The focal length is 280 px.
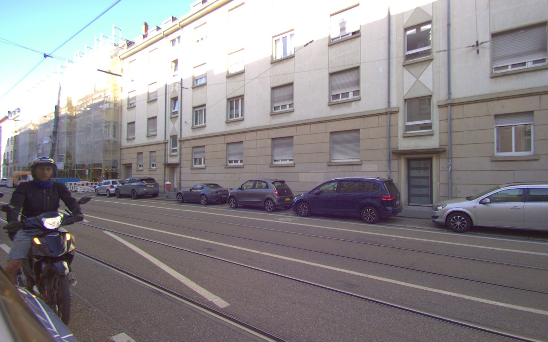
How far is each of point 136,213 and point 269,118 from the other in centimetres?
976

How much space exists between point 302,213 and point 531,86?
386 inches

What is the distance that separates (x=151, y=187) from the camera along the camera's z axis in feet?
71.0

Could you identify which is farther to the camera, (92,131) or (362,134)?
(92,131)

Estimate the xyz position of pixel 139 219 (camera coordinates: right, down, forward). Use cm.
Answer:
(-470, 175, 1027)

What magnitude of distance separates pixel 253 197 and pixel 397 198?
259 inches

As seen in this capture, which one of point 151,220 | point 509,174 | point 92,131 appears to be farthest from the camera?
point 92,131

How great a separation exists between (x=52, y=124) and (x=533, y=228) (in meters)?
51.1

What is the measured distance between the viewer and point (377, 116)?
14091 millimetres

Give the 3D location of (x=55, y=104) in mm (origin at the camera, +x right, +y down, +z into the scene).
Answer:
(-28832, -8613, 38306)

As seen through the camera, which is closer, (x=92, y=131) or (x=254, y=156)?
(x=254, y=156)

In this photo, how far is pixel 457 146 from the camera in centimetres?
1199

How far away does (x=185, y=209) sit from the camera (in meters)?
14.6

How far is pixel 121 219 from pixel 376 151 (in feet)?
38.0

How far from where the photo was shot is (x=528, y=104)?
10.7 metres

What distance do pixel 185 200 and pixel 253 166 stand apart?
4.84 m

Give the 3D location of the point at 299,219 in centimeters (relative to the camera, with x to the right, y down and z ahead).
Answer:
(117, 188, 1112)

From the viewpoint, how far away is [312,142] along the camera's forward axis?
16.3 metres

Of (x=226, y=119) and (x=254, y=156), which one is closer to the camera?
(x=254, y=156)

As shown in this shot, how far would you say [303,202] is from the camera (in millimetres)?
12360

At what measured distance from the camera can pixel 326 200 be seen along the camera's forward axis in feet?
37.0

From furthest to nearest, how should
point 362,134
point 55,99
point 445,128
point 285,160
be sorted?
point 55,99 > point 285,160 > point 362,134 > point 445,128

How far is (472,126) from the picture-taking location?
1166cm
